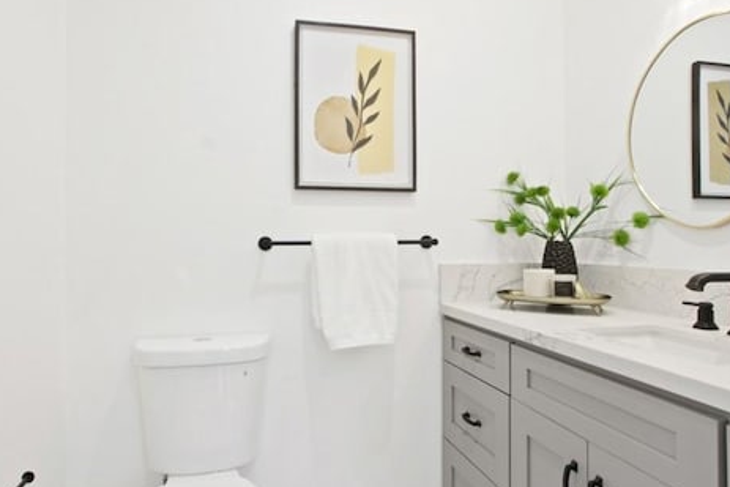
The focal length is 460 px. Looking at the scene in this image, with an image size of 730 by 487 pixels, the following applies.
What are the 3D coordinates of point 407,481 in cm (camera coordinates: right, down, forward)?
(14, 84, 165)

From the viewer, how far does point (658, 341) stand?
1212mm

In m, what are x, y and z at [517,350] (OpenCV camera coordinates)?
(0.39, 0.28, 1.23)

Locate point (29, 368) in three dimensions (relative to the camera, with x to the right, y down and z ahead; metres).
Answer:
(-0.85, 0.31, 1.09)

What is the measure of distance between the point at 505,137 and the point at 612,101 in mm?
354

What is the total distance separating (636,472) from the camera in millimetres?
896

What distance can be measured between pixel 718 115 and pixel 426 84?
2.75 ft

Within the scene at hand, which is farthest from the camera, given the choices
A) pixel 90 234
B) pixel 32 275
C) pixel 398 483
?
pixel 398 483

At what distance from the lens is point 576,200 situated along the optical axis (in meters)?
1.78

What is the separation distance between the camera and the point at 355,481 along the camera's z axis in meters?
1.59

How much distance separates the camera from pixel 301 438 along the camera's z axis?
1.53 meters

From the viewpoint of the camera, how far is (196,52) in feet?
4.69

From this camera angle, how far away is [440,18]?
1.66 meters

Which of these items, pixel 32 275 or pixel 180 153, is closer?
pixel 32 275

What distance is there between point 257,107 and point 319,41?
306mm

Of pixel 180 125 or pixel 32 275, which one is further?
pixel 180 125

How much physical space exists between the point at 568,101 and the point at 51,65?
1.75m

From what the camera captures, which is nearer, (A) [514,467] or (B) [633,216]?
(A) [514,467]

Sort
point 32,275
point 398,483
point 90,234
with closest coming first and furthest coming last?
point 32,275 → point 90,234 → point 398,483

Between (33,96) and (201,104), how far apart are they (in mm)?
457

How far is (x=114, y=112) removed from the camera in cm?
136

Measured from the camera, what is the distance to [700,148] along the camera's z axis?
1.36 m

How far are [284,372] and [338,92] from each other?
958mm
